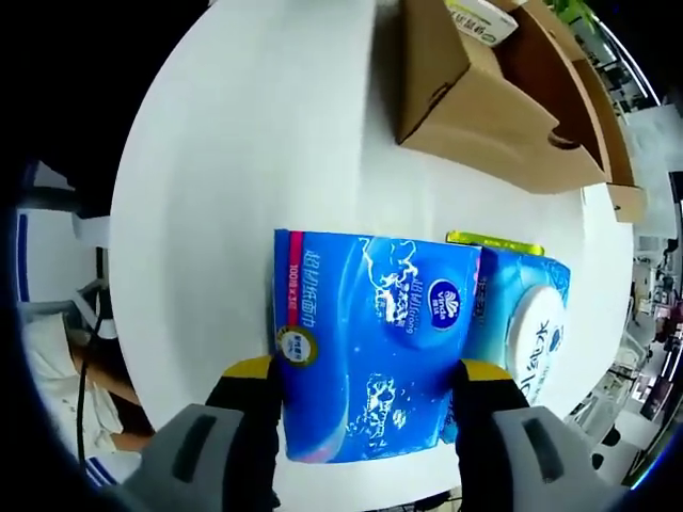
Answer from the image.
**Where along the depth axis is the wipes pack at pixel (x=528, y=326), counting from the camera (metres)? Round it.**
About 0.10 m from the camera.

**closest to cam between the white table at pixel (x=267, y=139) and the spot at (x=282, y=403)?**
The spot at (x=282, y=403) is in front.

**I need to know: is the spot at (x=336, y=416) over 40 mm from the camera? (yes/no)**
yes

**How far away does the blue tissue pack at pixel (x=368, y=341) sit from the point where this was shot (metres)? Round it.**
The blue tissue pack at pixel (x=368, y=341) sits about 0.08 m away.

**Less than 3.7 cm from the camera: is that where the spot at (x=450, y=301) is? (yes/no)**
no

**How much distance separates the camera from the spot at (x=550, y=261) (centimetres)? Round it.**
Depth: 12 cm.

